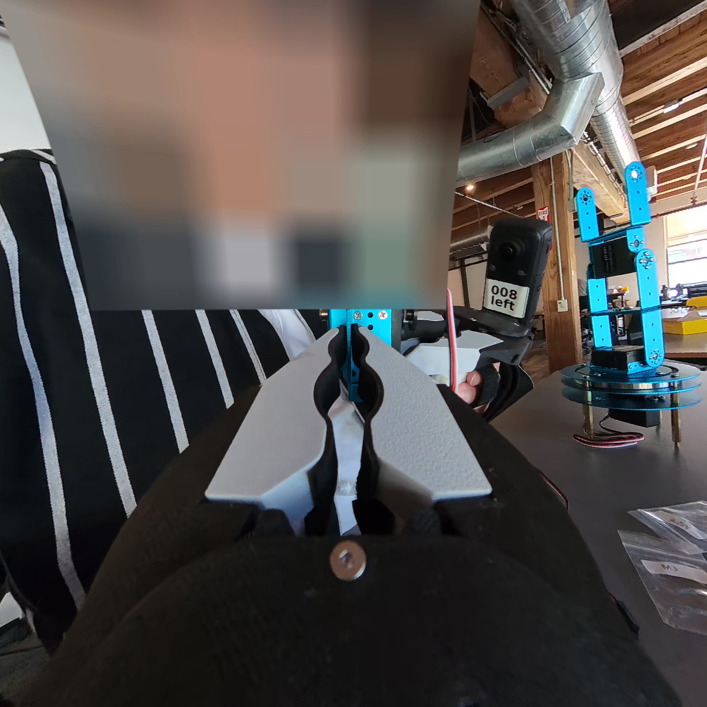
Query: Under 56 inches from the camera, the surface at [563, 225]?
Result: No
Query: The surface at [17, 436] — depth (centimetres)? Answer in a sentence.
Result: The surface at [17, 436] has a depth from the camera of 16.8 centimetres.
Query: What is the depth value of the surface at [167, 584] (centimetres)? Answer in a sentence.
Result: The distance between the lens and the surface at [167, 584] is 4.7 centimetres.
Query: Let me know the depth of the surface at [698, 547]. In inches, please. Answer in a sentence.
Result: The surface at [698, 547] lies at roughly 7.5 inches from the camera.
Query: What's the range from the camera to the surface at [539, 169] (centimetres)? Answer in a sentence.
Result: The z-distance from the camera to the surface at [539, 169] is 311.9 centimetres.
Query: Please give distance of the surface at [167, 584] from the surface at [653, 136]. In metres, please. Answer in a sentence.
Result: In the real scene, the surface at [167, 584] and the surface at [653, 136] are separated by 6.896 metres, point to point.
